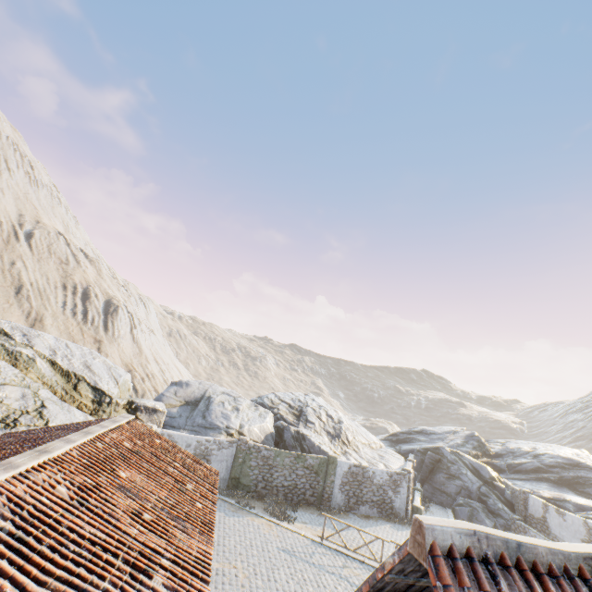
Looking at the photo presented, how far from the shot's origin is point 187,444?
18.2 meters

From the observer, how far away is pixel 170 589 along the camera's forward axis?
511cm

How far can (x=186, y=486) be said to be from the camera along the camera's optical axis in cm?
927

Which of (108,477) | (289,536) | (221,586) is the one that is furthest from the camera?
(289,536)

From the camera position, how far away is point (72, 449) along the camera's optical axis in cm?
725

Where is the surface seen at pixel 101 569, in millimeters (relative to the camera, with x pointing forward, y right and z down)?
(4680, -3078, 4321)

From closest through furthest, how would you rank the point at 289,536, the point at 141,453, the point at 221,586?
1. the point at 141,453
2. the point at 221,586
3. the point at 289,536

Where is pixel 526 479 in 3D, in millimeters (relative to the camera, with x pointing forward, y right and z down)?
(30250, 23586, 18764)

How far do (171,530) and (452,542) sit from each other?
641 cm

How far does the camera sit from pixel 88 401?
16.3 m

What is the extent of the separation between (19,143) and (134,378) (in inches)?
2385

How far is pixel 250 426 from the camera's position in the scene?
2200 centimetres

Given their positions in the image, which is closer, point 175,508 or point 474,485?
point 175,508

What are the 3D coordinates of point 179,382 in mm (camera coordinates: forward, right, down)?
(25188, -9878, 7359)

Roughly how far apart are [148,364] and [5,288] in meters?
17.8

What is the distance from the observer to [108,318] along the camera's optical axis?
41.2 metres

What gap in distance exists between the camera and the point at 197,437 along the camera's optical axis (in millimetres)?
18547

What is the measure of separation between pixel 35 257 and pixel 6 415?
38.4 metres

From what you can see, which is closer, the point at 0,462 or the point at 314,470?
the point at 0,462

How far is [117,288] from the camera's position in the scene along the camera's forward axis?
52.2 meters

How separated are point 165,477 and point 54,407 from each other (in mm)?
8517

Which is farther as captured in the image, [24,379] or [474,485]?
[474,485]

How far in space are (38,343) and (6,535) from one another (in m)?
15.3
